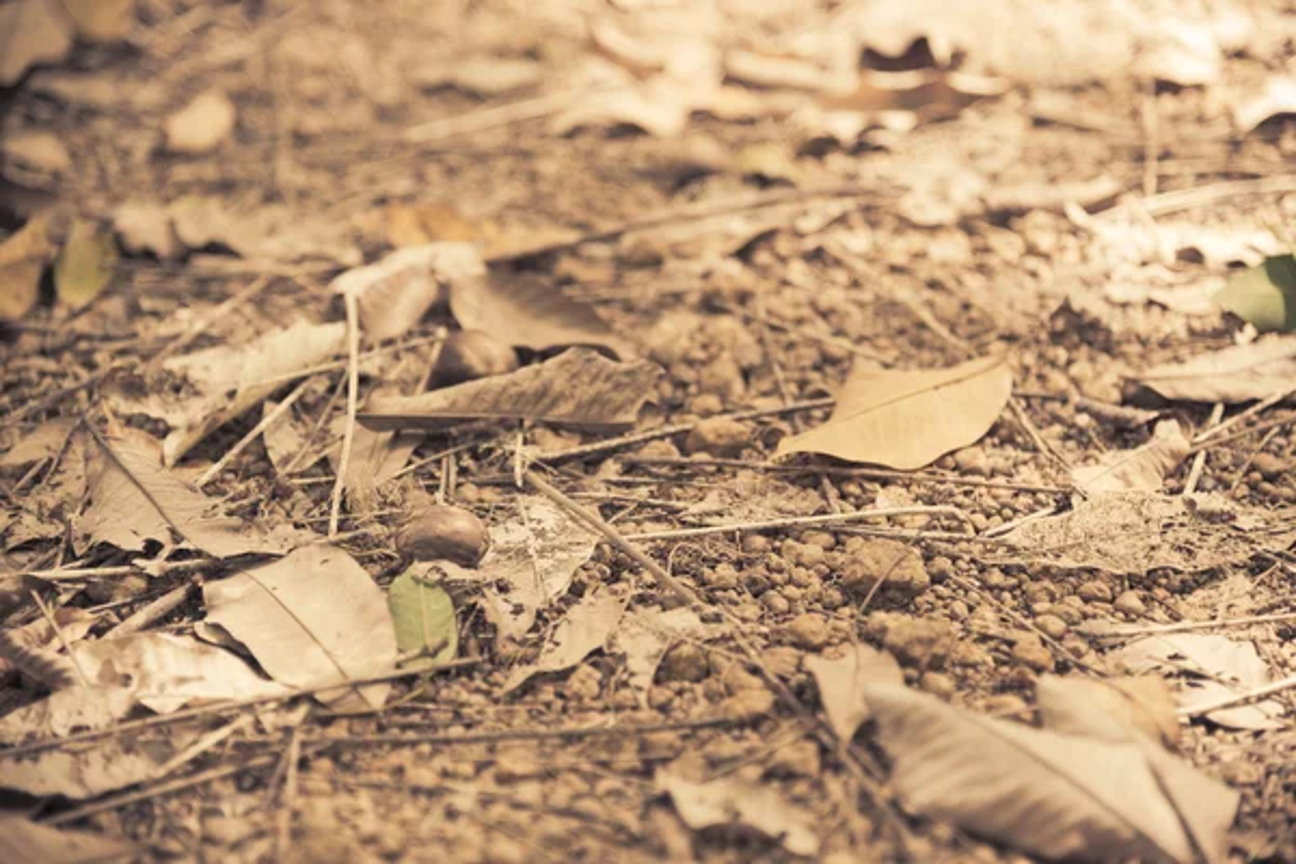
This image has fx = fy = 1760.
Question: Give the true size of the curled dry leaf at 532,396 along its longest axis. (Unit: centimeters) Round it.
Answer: I make the curled dry leaf at 532,396 about 8 cm.

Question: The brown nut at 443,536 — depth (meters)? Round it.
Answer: Maybe 0.41 m.

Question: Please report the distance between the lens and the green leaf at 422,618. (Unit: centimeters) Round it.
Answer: Somewhere near 40 cm.

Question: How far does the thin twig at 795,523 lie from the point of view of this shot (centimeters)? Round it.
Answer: Around 43 cm.

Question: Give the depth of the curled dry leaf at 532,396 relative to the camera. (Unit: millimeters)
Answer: Around 456 mm.

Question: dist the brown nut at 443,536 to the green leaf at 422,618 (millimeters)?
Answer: That's roughly 21 mm.

